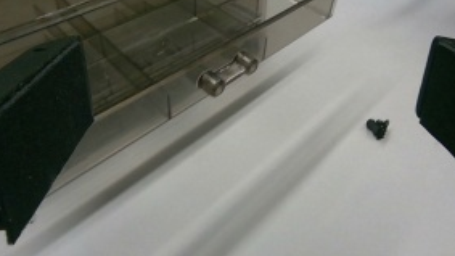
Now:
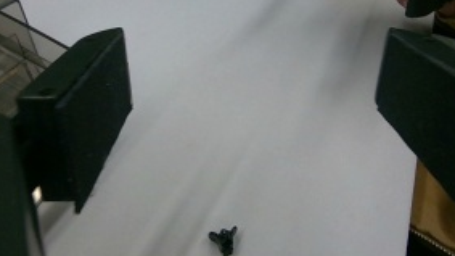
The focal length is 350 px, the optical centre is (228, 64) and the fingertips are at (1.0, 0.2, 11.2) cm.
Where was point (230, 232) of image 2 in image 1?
[384, 123]
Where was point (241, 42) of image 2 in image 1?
[390, 21]
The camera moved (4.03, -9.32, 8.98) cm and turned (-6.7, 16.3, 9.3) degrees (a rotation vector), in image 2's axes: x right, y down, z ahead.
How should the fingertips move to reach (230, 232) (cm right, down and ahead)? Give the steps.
Same point in image 1: (384, 123)
Lens distortion: small
With the camera's turn undone = (384, 123) rotated by (6.7, -16.3, -9.3) degrees = (278, 62)
Shift in y = 62 - 232 = -170 px
Pixels from centre = 62 - 64 = -2 px
Depth = (focal length * move down - pixels from centre * move ahead) / shift = (350 * (-9.32) - (-2) * 8.98) / (-170) = (-3262 - (-17.96)) / (-170) = -3244.04 / (-170) = 19.1 cm
Right of the camera = (x - centre x) * depth / focal length = (230 - 228) * 19.1 / 350 = 0.1 cm
Down from the camera = (y - centre y) * depth / focal length = (232 - 64) * 19.1 / 350 = 9.2 cm
From the fingertips = (right, down, depth) - fingertips = (0.1, 9.2, 19.1) - (1.0, 0.2, 11.2) = (-0.9, 9.0, 7.9) cm
Between the fingers? no
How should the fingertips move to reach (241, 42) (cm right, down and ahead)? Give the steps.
Same point in image 1: (390, 21)
Lens distortion: small
With the camera's turn undone = (390, 21) rotated by (6.7, -16.3, -9.3) degrees = (272, -33)
Shift in y = -33 - 42 = -75 px
Pixels from centre = -33 - 64 = -97 px
Depth = (focal length * move down - pixels from centre * move ahead) / shift = (350 * (-9.32) - (-97) * 8.98) / (-75) = (-3262 - (-871.06)) / (-75) = -2390.94 / (-75) = 31.9 cm
Right of the camera = (x - centre x) * depth / focal length = (241 - 228) * 31.9 / 350 = 1.2 cm
Down from the camera = (y - centre y) * depth / focal length = (42 - 64) * 31.9 / 350 = -2.0 cm
From the fingertips = (right, down, depth) - fingertips = (1.2, -2.0, 31.9) - (1.0, 0.2, 11.2) = (0.2, -2.2, 20.7) cm
Between the fingers? no
